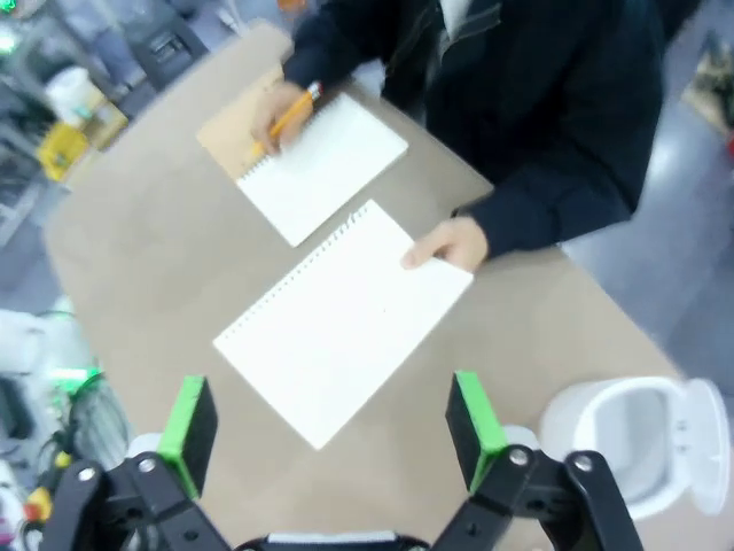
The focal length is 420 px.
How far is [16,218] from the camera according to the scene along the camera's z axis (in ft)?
6.048

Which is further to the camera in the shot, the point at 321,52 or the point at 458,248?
the point at 321,52

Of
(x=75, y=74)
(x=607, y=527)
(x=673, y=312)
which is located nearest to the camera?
(x=607, y=527)

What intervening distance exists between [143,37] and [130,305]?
1581 mm

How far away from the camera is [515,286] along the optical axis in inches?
19.06

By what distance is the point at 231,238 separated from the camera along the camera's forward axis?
55.9 centimetres

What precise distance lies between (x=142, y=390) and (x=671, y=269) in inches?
65.75

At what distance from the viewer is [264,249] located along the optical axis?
547 mm

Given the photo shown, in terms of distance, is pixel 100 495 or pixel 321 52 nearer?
pixel 100 495

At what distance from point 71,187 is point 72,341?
1.339m

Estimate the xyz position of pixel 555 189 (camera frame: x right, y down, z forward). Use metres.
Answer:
(0.215, -0.110, 0.438)

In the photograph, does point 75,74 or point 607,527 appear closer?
point 607,527

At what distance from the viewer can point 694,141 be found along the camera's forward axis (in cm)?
138.1

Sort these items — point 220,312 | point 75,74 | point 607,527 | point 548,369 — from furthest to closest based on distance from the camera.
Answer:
point 75,74, point 220,312, point 548,369, point 607,527

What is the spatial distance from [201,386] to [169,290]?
489 mm

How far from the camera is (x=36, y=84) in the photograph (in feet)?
4.546

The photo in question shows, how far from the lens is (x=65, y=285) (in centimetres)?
59.6

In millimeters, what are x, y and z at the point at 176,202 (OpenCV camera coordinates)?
(-296, -128, 591)

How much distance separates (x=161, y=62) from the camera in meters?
1.881

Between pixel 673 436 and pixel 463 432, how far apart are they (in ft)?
1.090

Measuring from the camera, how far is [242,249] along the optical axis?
0.552m

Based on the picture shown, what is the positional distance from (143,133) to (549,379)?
2.454ft

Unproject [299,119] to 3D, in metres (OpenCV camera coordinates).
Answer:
(-0.093, -0.227, 0.537)
